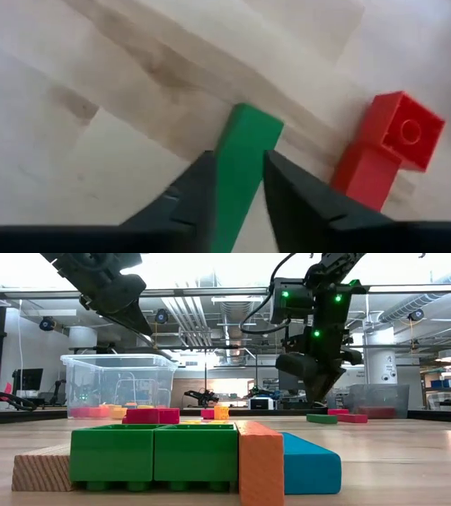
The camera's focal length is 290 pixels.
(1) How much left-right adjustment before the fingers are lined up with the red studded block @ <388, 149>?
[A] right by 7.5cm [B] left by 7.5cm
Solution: [A] right by 7.5cm
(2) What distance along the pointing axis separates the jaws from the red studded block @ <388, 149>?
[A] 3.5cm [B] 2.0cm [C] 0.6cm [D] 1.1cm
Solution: [A] 3.5cm
